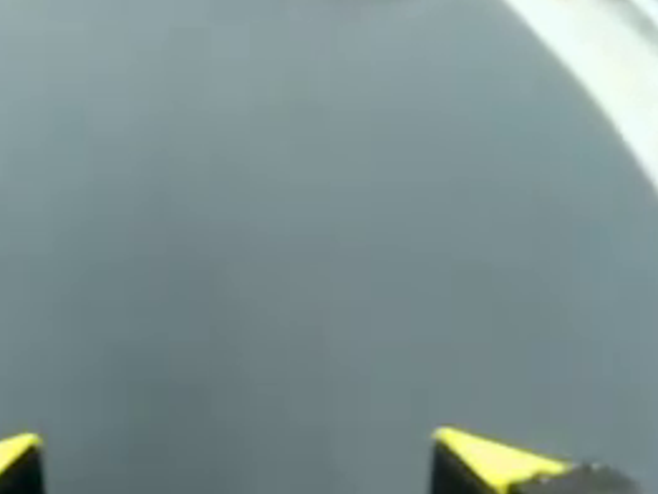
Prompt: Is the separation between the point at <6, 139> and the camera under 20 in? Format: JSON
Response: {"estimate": true}

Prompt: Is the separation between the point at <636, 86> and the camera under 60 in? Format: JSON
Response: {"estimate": false}

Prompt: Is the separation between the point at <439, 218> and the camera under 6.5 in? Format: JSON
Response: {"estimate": false}

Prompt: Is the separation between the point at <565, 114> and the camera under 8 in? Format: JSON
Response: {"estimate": false}

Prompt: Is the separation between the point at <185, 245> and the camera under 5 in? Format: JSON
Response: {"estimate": false}

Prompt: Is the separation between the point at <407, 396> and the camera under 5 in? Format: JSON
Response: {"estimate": false}

